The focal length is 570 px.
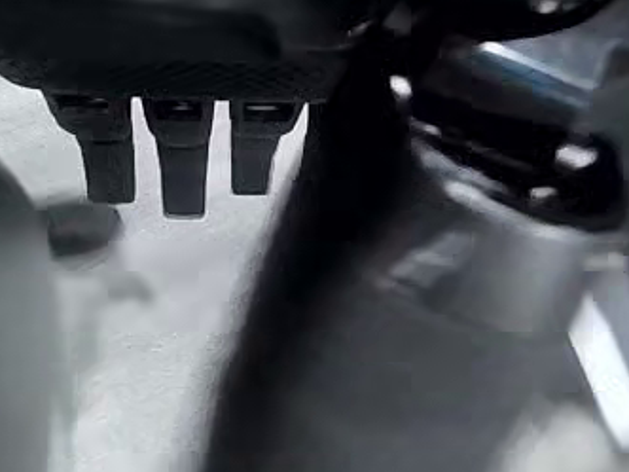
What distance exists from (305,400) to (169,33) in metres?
0.049

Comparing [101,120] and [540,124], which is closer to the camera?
[540,124]

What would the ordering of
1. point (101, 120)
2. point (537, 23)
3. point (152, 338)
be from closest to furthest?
point (537, 23) → point (101, 120) → point (152, 338)

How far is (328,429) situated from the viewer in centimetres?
7.6

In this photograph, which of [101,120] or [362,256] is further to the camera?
[101,120]

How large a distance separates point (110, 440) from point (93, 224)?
22.7cm

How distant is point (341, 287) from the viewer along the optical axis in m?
0.068

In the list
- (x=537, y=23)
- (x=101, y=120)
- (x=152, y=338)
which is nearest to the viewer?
(x=537, y=23)

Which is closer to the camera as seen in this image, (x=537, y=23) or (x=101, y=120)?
(x=537, y=23)

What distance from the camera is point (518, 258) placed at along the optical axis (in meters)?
0.062

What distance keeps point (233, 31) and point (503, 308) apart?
0.043m

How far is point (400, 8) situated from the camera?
61mm

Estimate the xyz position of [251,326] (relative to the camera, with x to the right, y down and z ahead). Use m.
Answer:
(-0.009, 0.013, 0.082)

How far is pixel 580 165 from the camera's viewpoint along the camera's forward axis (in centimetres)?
6.6

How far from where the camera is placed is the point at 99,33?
6.4 cm

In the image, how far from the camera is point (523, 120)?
6.4cm

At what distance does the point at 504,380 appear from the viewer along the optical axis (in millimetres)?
69

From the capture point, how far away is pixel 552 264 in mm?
62

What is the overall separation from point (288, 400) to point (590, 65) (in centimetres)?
5.3

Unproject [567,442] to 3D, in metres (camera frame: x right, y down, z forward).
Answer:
(0.348, 0.287, 0.858)

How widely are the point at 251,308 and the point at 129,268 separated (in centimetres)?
54.3

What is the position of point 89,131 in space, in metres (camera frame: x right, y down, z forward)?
(-0.049, -0.023, 0.118)

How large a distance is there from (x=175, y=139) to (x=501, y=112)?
0.281 ft
